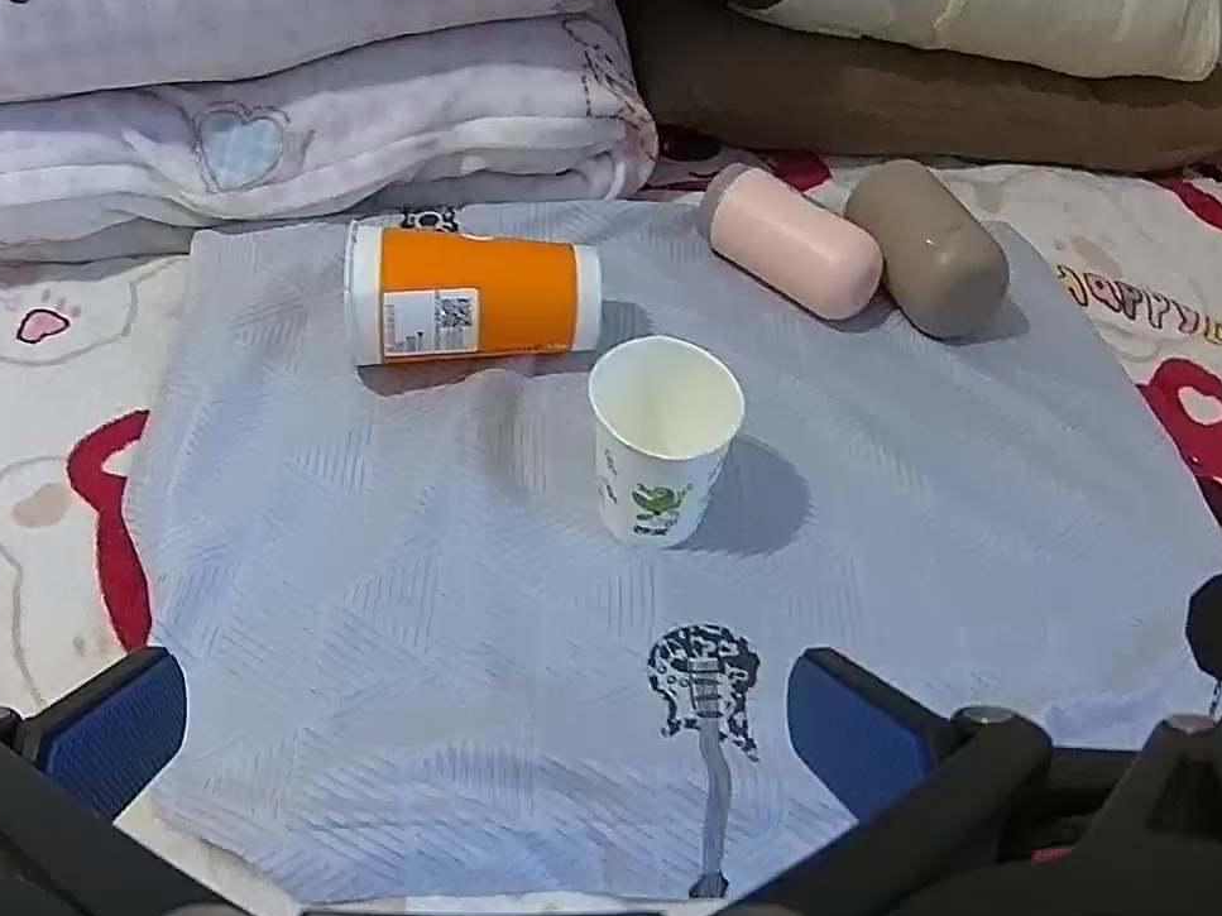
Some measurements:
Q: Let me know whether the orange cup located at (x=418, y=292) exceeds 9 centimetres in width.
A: Nope.
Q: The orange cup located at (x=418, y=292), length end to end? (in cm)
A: 13.1 centimetres.
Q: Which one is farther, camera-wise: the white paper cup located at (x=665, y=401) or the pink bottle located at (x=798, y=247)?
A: The pink bottle.
